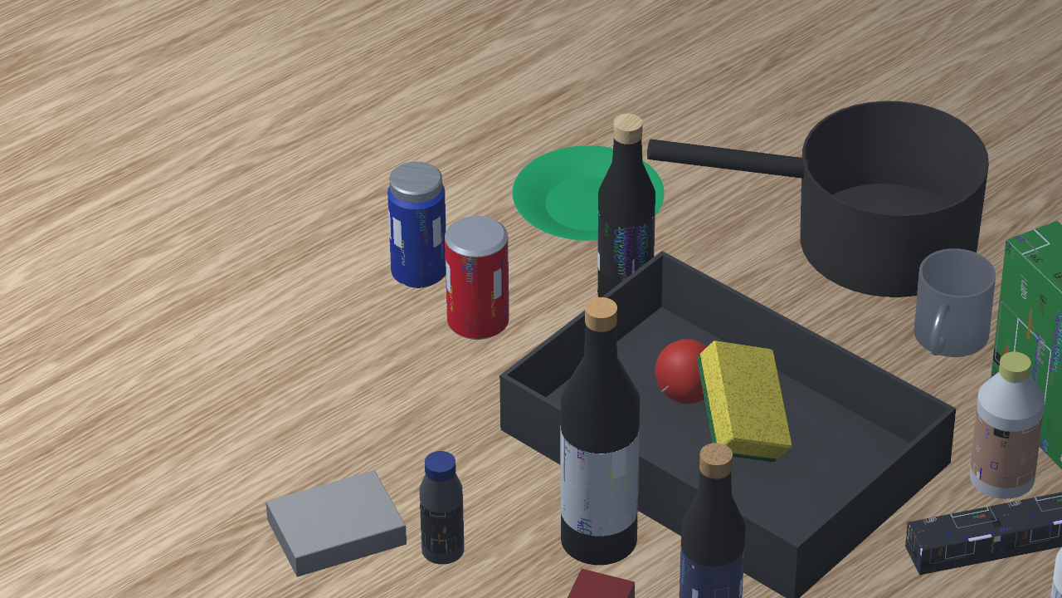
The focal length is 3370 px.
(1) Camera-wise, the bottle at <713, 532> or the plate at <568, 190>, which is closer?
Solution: The closer one is the bottle.
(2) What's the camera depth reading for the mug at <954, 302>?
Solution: I'd say 3.50 m.
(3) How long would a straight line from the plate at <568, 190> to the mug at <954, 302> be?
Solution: The distance is about 0.49 m.
